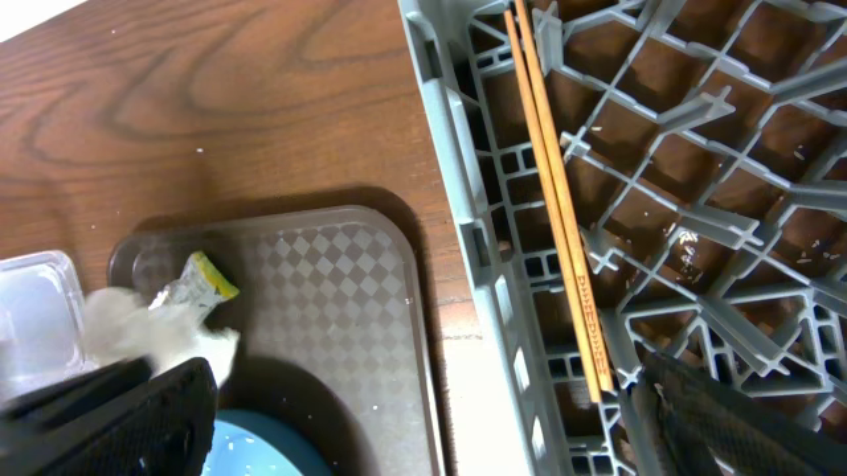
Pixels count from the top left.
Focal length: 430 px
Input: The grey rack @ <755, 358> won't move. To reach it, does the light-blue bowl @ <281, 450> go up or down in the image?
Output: Up
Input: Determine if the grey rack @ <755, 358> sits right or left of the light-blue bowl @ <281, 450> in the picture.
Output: Right
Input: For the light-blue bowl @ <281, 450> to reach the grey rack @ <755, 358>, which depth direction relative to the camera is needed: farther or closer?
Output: Closer
